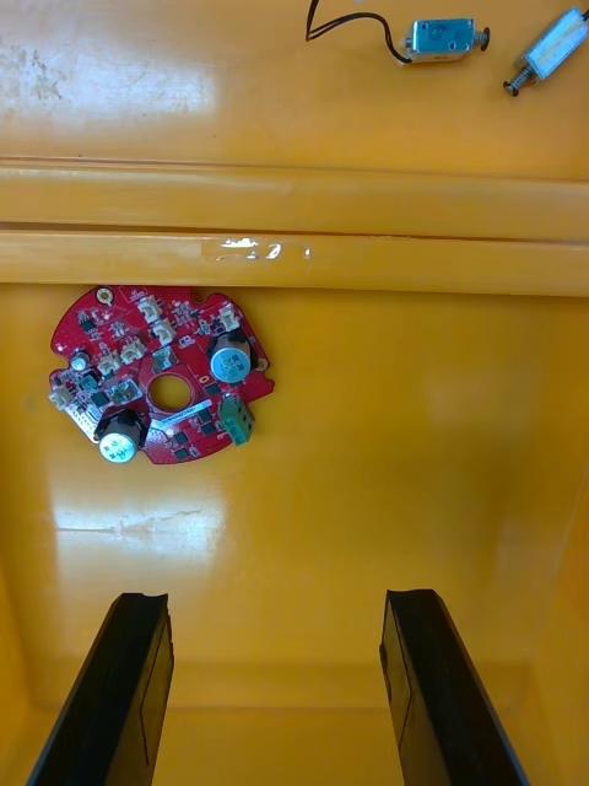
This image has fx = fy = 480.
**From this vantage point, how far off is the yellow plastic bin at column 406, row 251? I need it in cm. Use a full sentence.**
Seen from the camera, the yellow plastic bin at column 406, row 251 lies at a depth of 13.8 cm.

